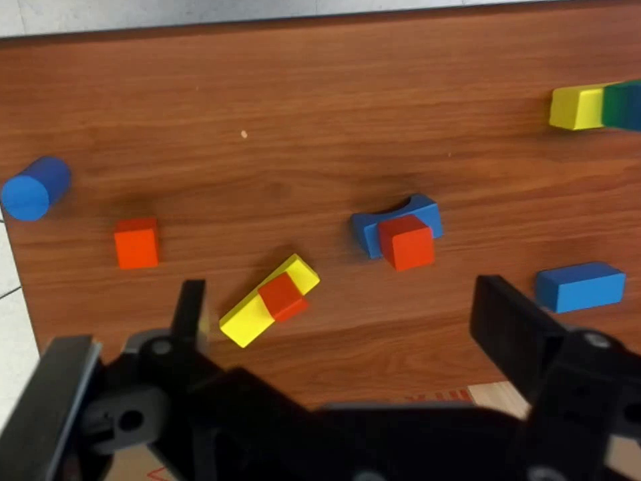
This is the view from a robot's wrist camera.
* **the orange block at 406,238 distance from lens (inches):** 14
